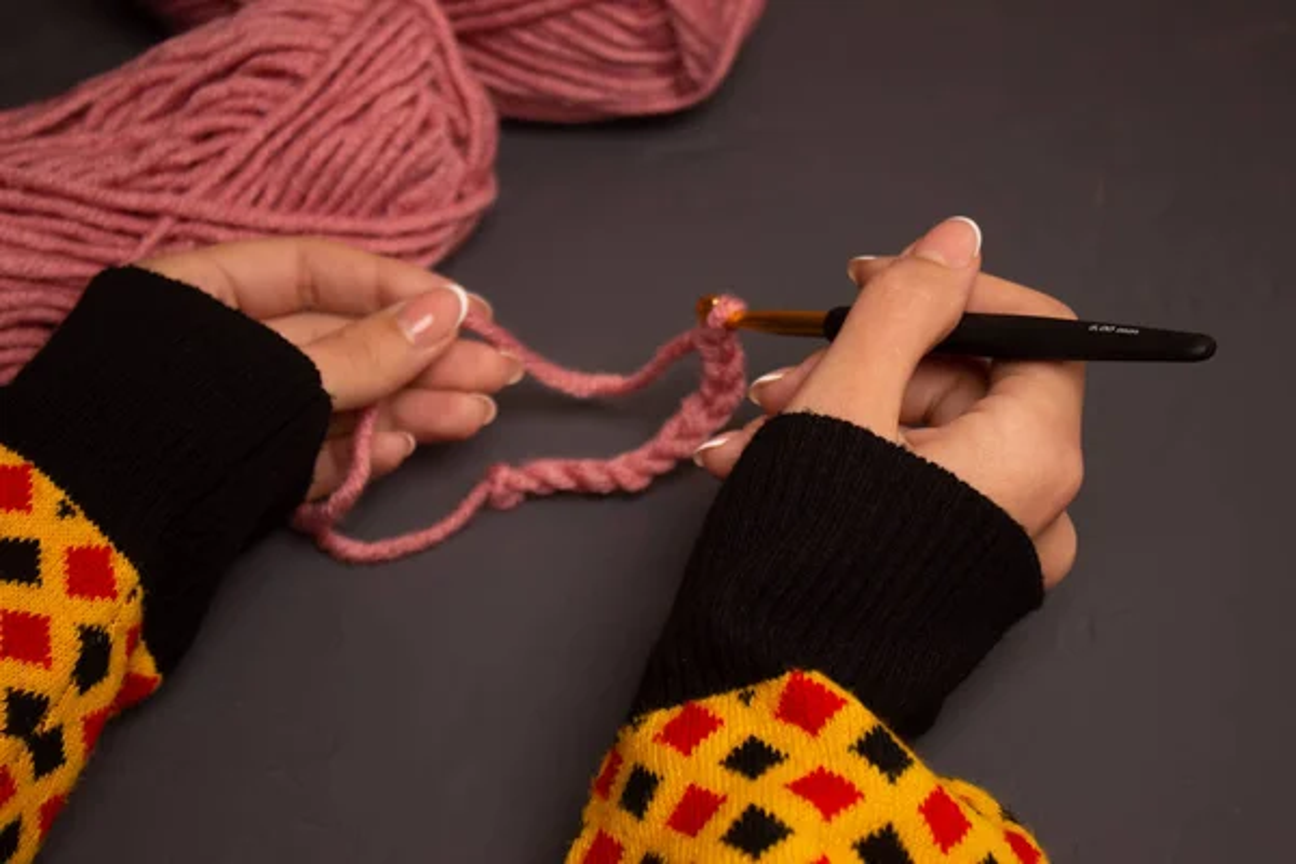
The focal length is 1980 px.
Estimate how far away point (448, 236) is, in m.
0.654
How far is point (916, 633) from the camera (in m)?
0.511
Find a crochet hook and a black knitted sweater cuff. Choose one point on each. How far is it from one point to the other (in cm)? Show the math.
Crochet hook: at (1005, 335), depth ~ 53.8 cm
Black knitted sweater cuff: at (843, 575), depth ~ 50.2 cm
Offset in the image plane ~ 7.8 cm
Depth offset = 53.8 - 50.2 = 3.6 cm
Distance = sqrt(offset in the image plane**2 + depth offset**2) = sqrt(7.8**2 + 3.6**2) = 8.6 cm
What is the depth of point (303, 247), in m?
0.611
